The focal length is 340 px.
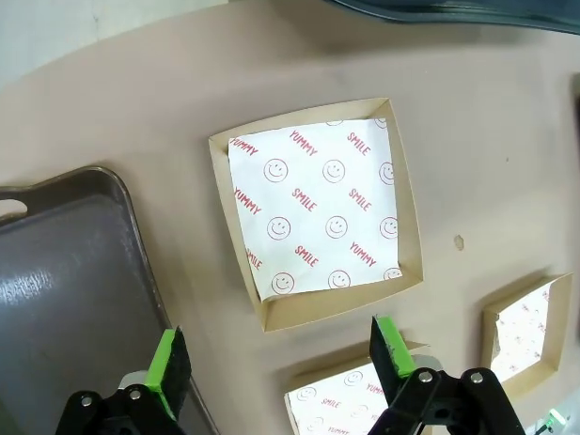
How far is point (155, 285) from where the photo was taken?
23.4 centimetres

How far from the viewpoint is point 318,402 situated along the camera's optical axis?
0.284 m

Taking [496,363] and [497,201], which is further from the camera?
[496,363]

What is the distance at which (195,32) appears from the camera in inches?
8.99

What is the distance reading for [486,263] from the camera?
0.953 feet

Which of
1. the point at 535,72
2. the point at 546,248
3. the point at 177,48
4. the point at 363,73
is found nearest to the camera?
the point at 177,48

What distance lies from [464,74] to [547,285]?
0.781 feet

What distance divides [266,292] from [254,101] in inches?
5.76

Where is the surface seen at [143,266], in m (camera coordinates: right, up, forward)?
(-0.113, -0.037, 0.244)

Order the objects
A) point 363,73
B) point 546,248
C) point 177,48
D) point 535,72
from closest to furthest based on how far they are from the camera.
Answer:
point 177,48 < point 363,73 < point 535,72 < point 546,248

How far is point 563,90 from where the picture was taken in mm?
283

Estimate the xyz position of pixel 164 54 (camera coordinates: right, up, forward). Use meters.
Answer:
(-0.096, 0.125, 0.227)

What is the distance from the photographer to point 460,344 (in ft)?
0.983

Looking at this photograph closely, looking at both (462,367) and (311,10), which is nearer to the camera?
(311,10)

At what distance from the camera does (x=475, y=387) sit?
83mm

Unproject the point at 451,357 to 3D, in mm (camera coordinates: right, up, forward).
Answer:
(165, -143, 300)

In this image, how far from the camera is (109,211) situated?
235mm

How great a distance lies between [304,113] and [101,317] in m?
0.231

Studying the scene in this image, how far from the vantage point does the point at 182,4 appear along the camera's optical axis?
22.3cm

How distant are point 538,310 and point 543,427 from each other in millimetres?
543

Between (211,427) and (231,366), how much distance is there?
0.071 m

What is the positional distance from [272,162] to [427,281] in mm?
170

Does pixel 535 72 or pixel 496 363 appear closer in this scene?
pixel 535 72
